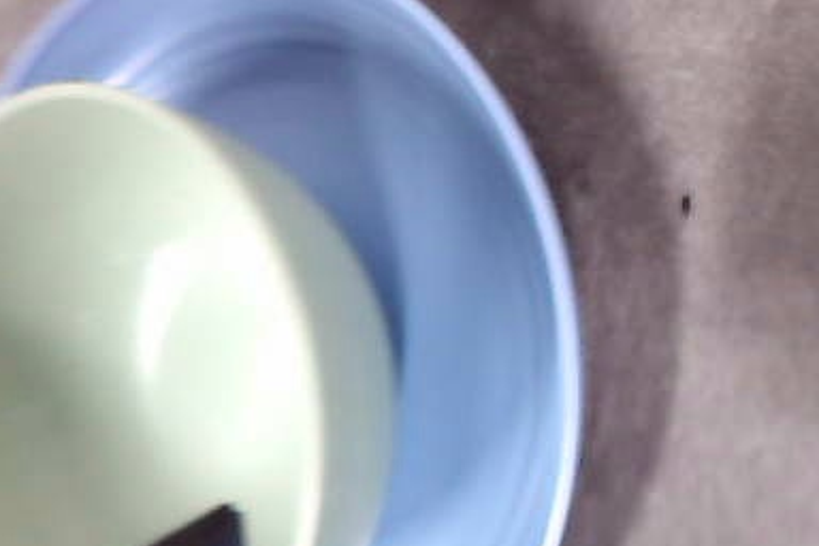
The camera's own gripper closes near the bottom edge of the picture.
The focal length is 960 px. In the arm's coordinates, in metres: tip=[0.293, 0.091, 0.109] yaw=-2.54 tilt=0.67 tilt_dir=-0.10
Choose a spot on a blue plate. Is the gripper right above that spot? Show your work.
Blue plate: at (265, 33)
Where the gripper would land: (752, 468)
Offset right in the picture: about -0.117 m
Offset up in the picture: about 0.098 m
Picture right, in the arm's axes = (cos(yaw), sin(yaw)) = (cos(-2.54), sin(-2.54)) = (-0.824, -0.566)
Picture up, in the arm's axes = (-sin(yaw), cos(yaw)) = (0.566, -0.824)
Move = offset right * picture right + offset up * picture up = -0.117 * (-0.824, -0.566) + 0.098 * (0.566, -0.824) = (0.152, -0.015) m
New position = tip + move = (0.293, 0.091) + (0.152, -0.015) = (0.445, 0.076) m
Length of the move = sqrt(0.152^2 + (-0.015)^2) = 0.153 m
Lined up (within 0.02 m)? 0.153 >= 0.02, so no
